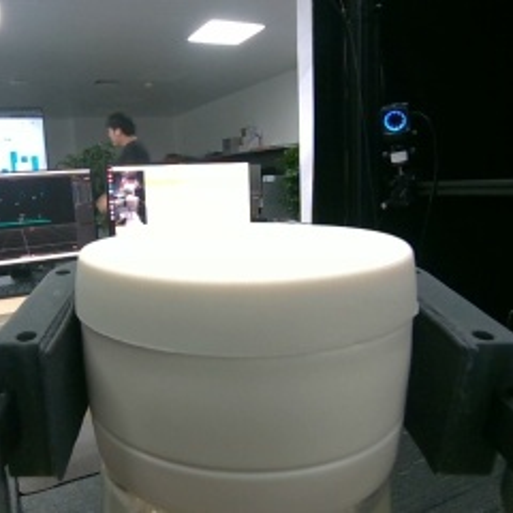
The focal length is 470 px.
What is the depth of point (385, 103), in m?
1.233
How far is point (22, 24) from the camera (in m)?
3.461
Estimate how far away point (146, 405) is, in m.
0.069
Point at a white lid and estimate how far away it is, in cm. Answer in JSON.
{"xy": [246, 311], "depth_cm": 6.1}
